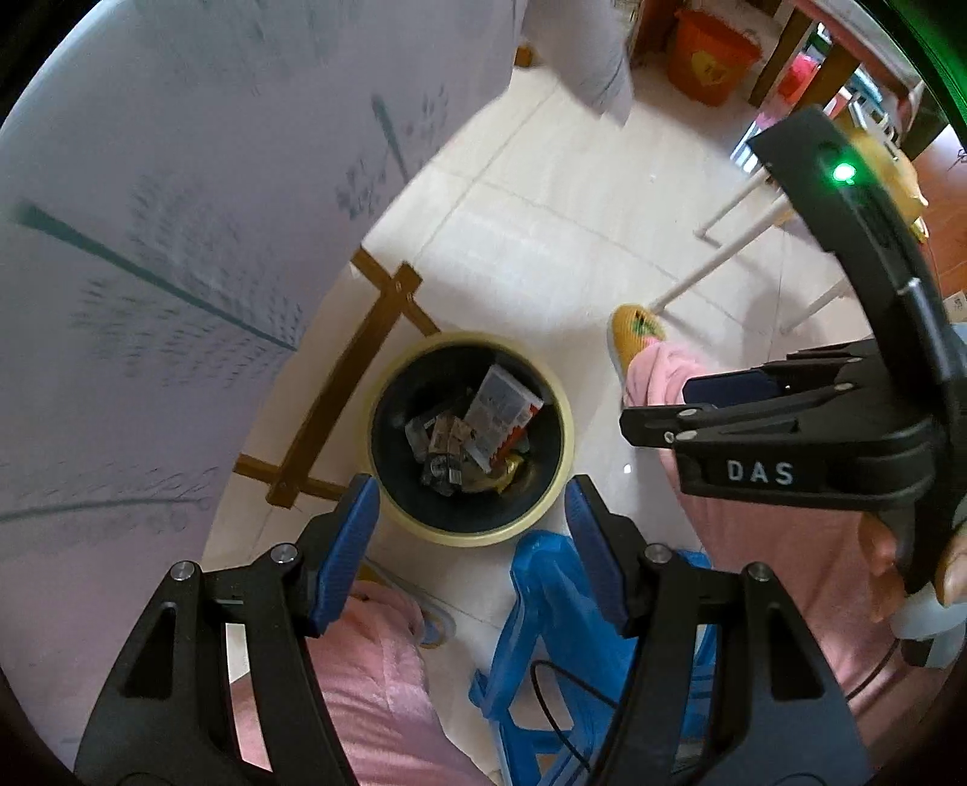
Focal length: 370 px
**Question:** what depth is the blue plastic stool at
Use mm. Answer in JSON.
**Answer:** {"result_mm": 485}

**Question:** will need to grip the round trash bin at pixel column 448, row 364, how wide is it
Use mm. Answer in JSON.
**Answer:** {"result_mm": 274}

